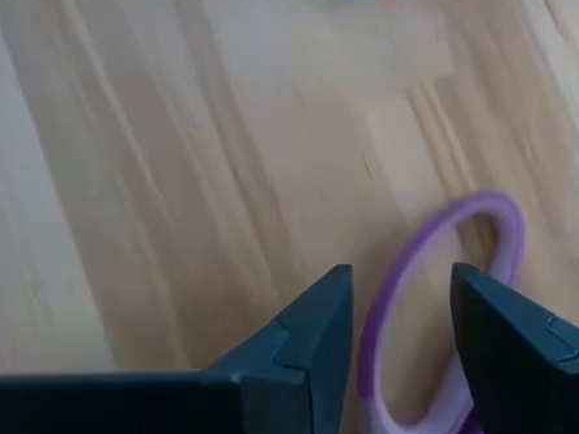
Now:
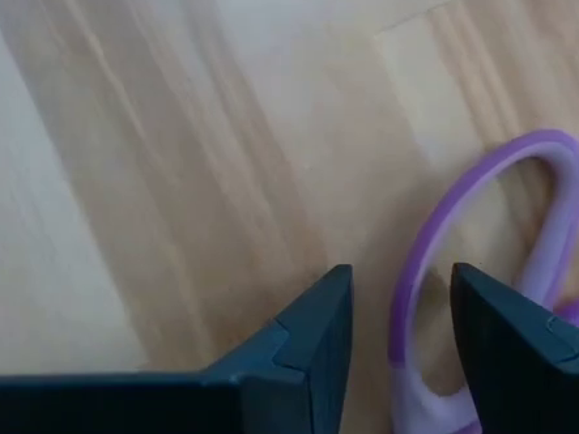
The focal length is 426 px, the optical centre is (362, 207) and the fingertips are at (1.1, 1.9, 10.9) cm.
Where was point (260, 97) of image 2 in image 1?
[258, 145]
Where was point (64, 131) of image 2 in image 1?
[64, 157]
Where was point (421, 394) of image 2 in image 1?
[388, 426]
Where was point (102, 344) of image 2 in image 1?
[73, 350]
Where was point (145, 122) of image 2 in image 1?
[148, 156]
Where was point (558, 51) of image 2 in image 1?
[507, 131]
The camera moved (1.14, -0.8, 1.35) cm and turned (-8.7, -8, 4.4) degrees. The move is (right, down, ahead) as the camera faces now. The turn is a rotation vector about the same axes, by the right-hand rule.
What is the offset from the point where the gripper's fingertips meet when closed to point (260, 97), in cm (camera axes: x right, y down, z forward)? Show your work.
Match in image 1: (258, 145)
Lens distortion: small
With the camera's turn undone = (258, 145) rotated by (8.7, 8, -4.4) degrees = (310, 85)
Disparity in x = 310 − 260 = 50 px
Pixels from centre = 310 − 362 = -52 px
Depth = (focal length × move right − pixels from centre × move ahead) / disparity = (426 × 1.14 − (-52) × 1.35) / 50 = (485.64 − (-70.2)) / 50 = 555.84 / 50 = 11.1 cm
Right of the camera = (x − centre x) × depth / focal length = (260 − 362) × 11.1 / 426 = -2.7 cm
Down from the camera = (y − centre y) × depth / focal length = (97 − 207) × 11.1 / 426 = -2.9 cm
Offset = (right, down, depth) − fingertips = (-2.7, -2.9, 11.1) − (1.1, 1.9, 10.9) = (-3.8, -4.8, 0.2) cm
Would closing now pinch that exact spot? no
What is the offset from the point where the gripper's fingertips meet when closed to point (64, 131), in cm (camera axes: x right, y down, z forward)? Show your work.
Match in image 1: (64, 157)
Lens distortion: small
With the camera's turn undone = (64, 157) rotated by (8.7, 8, -4.4) degrees = (134, 117)
Disparity in x = 134 − 64 = 70 px
Pixels from centre = 134 − 362 = -228 px
Depth = (focal length × move right − pixels from centre × move ahead) / disparity = (426 × 1.14 − (-228) × 1.35) / 70 = (485.64 − (-307.8)) / 70 = 793.44 / 70 = 11.3 cm
Right of the camera = (x − centre x) × depth / focal length = (64 − 362) × 11.3 / 426 = -7.9 cm
Down from the camera = (y − centre y) × depth / focal length = (131 − 207) × 11.3 / 426 = -2.0 cm
Offset = (right, down, depth) − fingertips = (-7.9, -2.0, 11.3) − (1.1, 1.9, 10.9) = (-9.0, -3.9, 0.4) cm
Would closing now pinch that exact spot? no
